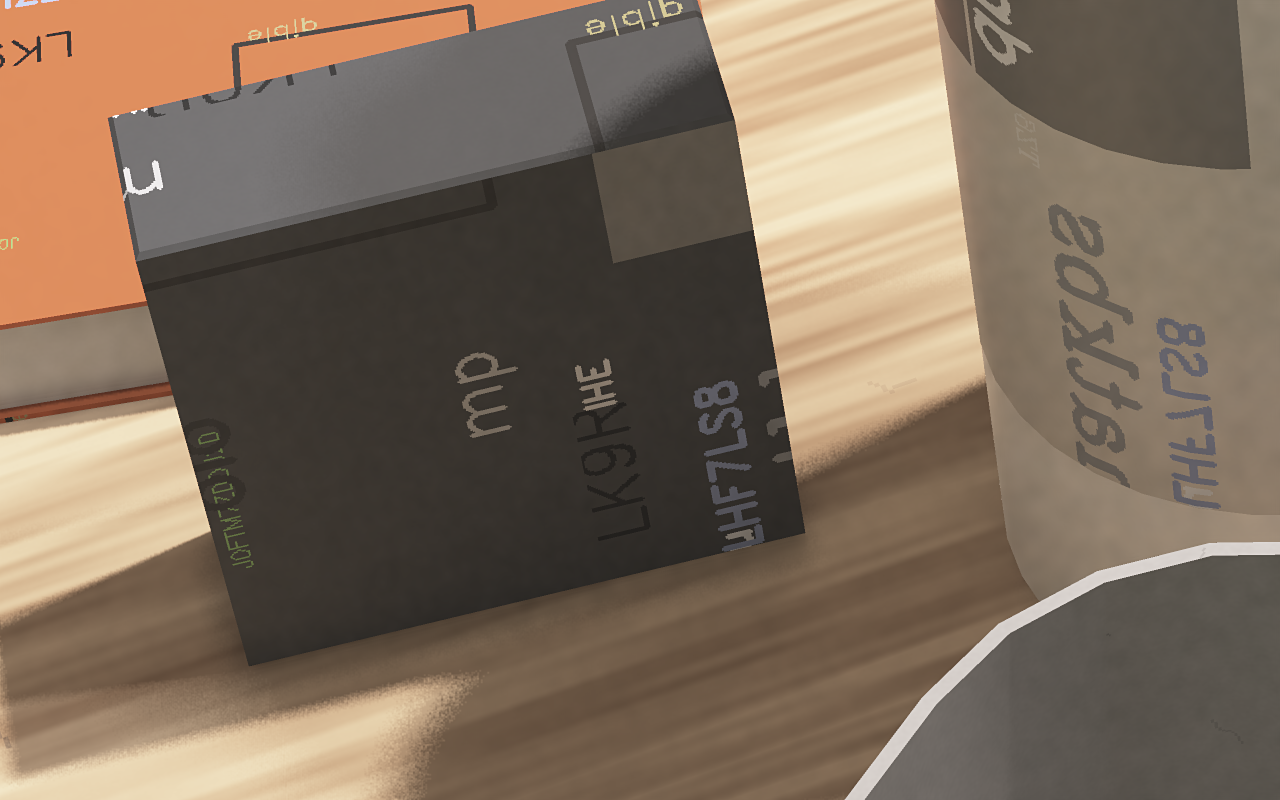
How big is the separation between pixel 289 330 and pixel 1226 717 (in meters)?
0.144

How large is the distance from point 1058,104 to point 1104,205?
0.016 metres

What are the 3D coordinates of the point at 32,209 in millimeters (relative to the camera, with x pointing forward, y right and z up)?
(863, -92, 29)

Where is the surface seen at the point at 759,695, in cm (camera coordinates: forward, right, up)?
(80.2, 1.7, -4.1)

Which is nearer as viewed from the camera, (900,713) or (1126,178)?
(1126,178)

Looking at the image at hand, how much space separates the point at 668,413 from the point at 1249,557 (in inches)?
5.13

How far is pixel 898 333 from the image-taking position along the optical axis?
2.783 ft

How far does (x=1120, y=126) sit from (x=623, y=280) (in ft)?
0.301

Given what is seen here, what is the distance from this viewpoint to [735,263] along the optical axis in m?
0.782

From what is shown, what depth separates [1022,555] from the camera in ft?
2.646

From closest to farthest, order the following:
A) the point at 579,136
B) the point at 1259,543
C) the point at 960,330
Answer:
the point at 1259,543 → the point at 579,136 → the point at 960,330

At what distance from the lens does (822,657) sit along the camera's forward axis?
0.806 metres

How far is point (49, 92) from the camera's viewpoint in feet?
2.890

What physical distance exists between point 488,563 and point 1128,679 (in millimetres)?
137

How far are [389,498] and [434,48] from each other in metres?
0.065

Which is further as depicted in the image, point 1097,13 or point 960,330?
point 960,330

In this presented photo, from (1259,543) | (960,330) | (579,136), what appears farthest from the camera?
(960,330)

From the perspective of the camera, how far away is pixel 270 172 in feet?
2.519

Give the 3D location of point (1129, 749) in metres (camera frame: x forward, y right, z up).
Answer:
(0.713, 0.061, -0.043)

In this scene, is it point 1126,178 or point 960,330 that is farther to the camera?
point 960,330

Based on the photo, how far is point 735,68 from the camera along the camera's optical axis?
35.18 inches

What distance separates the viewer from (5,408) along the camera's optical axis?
2.826 feet

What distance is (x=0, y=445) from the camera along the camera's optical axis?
0.858 metres
